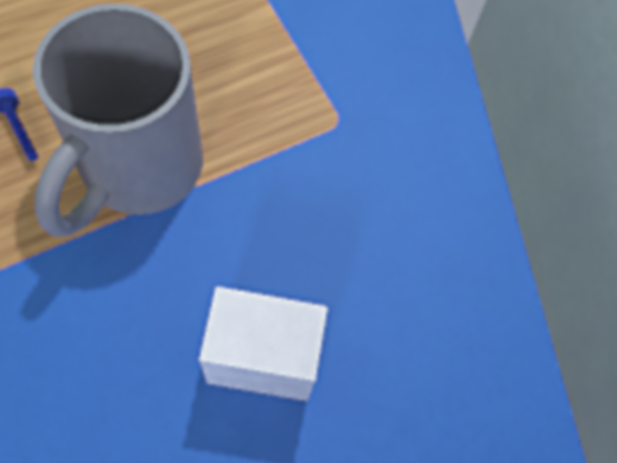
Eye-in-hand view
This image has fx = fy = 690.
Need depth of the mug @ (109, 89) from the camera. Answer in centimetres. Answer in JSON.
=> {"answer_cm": 37.0}
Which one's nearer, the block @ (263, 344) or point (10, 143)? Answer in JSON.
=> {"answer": "block @ (263, 344)"}
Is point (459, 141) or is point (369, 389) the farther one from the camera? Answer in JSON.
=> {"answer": "point (459, 141)"}
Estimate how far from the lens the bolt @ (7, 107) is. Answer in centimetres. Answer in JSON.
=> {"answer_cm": 37.9}
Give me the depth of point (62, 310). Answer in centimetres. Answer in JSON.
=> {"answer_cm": 34.5}
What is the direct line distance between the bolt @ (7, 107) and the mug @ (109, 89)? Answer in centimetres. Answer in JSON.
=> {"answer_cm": 5.8}
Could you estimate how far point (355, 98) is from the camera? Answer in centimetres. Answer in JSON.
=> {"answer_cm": 40.8}
